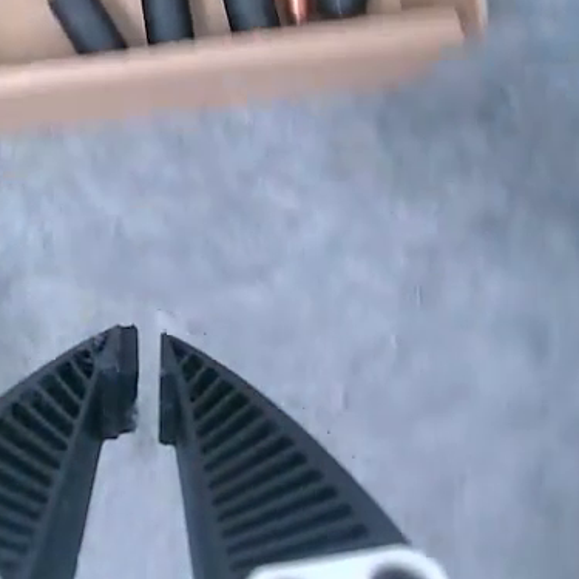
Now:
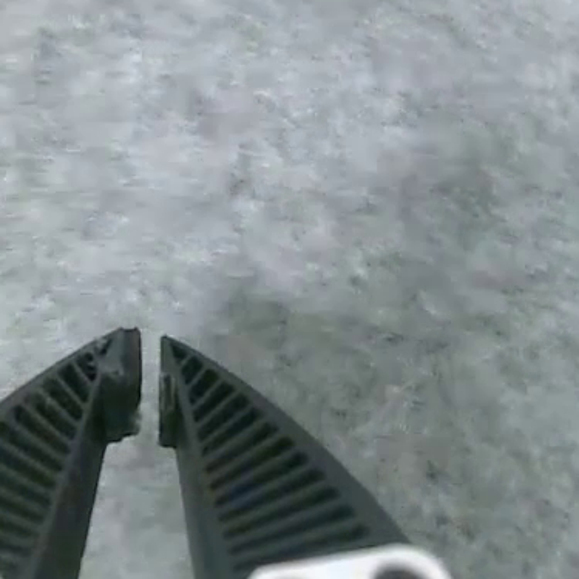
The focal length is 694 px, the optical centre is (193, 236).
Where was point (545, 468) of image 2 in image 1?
out of view
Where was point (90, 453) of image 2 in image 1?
on the gripper
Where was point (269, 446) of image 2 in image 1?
on the gripper
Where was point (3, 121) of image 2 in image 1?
[384, 316]
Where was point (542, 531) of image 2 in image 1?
out of view
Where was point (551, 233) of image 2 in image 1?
out of view
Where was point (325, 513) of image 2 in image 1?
on the gripper
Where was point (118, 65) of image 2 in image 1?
[480, 287]
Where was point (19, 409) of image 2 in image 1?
on the gripper
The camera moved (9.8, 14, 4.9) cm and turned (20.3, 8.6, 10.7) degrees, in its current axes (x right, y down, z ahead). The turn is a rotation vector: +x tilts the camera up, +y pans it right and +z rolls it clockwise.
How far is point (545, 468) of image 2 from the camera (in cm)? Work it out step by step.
In image 1: out of view, so can't triangulate
Depth ≈ 15.8 cm
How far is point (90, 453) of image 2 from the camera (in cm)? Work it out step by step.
In image 1: it moves with the camera, so can't triangulate
Depth ≈ 10.9 cm
